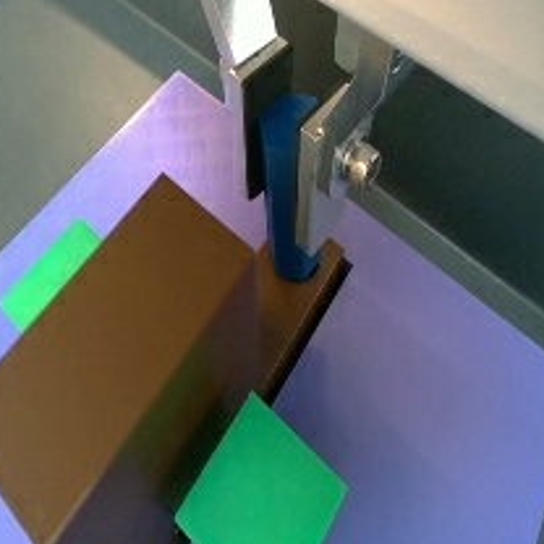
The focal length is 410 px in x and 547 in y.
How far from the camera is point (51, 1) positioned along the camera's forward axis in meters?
0.343

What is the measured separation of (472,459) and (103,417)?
138 millimetres

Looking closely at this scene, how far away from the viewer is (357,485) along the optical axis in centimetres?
15.0

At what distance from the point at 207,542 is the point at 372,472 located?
0.079m

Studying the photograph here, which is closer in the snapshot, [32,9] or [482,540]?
[482,540]

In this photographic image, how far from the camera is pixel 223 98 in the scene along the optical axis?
30.3 cm

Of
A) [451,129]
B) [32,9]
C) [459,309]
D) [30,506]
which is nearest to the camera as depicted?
[30,506]

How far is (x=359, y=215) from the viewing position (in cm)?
19.8

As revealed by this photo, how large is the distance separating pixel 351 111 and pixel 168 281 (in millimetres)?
60

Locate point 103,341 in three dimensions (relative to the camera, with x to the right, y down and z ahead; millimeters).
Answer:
(-34, 11, 81)

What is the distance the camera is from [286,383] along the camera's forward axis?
6.47 inches

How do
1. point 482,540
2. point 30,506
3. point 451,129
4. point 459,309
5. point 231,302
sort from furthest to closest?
point 451,129 > point 459,309 > point 482,540 > point 231,302 > point 30,506

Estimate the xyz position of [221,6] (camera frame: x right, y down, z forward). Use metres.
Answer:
(-0.015, -0.059, 0.121)

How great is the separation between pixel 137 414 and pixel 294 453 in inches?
1.67

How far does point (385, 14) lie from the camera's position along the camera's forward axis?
2.86 inches

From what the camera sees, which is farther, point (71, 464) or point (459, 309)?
point (459, 309)

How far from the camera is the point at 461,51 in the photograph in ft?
0.217

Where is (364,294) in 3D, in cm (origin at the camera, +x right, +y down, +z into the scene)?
(4.1, 0.7, 18.1)

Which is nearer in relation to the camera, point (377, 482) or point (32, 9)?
point (377, 482)

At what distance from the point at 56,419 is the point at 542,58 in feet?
0.302

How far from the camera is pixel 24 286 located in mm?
117

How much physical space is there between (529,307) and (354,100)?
0.638 feet

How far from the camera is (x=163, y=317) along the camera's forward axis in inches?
3.30
